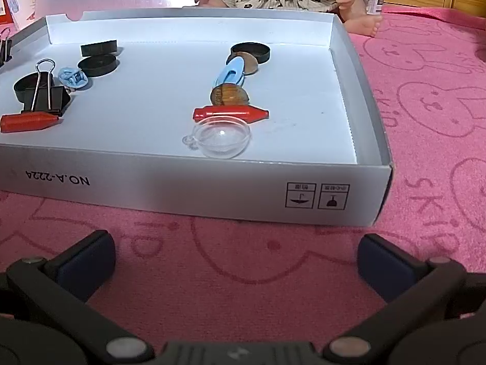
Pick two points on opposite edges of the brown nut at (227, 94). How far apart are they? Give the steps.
Physical size ≈ 2.3 cm
Edge pixels: (210, 94), (247, 94)
Apparent size = 247 - 210 = 37 px
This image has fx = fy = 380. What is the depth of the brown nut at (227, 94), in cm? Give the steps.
Depth = focal length · physical size / apparent size = 380 · 2.3 / 37 = 23.6 cm
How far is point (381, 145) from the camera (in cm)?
16.6
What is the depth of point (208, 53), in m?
0.327
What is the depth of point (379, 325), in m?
0.062
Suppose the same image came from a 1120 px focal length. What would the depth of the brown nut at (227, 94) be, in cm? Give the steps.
Depth = focal length · physical size / apparent size = 1120 · 2.3 / 37 = 69.6 cm
